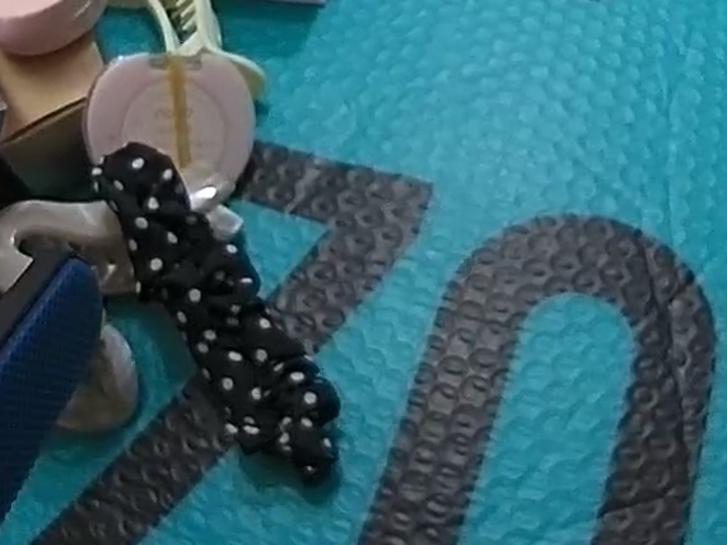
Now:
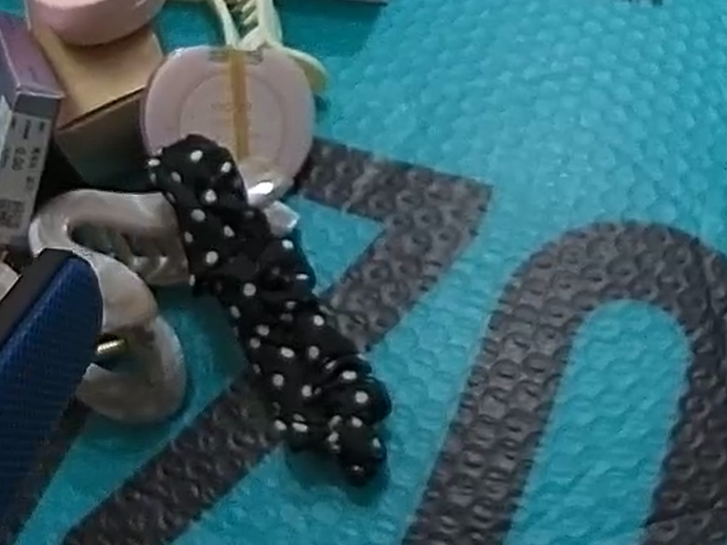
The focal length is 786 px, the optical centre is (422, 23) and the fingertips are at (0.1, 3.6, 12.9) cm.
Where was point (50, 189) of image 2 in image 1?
out of view
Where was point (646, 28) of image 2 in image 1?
[583, 23]
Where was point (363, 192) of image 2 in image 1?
[305, 194]
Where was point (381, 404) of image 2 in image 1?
[330, 404]
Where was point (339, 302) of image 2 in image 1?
[285, 304]
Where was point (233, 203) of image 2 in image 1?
[176, 209]
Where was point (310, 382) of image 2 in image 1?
[259, 385]
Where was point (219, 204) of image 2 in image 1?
[162, 211]
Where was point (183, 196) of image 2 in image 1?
[127, 204]
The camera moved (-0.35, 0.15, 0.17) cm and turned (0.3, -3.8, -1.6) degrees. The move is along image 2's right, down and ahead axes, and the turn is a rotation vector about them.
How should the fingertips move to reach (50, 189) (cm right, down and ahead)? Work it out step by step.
Same point in image 1: out of view, so can't triangulate
Depth ≈ 23.3 cm
Right of the camera ≈ -12.2 cm
Down from the camera ≈ 5.4 cm
Offset = (right, down, depth) − fingertips = (-12.2, 5.4, 23.3) − (0.1, 3.6, 12.9) = (-12.3, 1.8, 10.4) cm
Between the fingers? no
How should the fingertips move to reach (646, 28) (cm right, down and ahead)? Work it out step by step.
Same point in image 1: (583, 23)
Lens distortion: small
Without the rotation = (583, 23) rotated by (-0.3, 3.8, 1.6) degrees = (638, 32)
Shift in x = 638 − 646 = -8 px, too small to triangulate
Depth ≈ 28.0 cm
Right of the camera ≈ 8.2 cm
Down from the camera ≈ 0.2 cm
Offset = (right, down, depth) − fingertips = (8.2, 0.2, 28.0) − (0.1, 3.6, 12.9) = (8.1, -3.4, 15.1) cm
Between the fingers? no
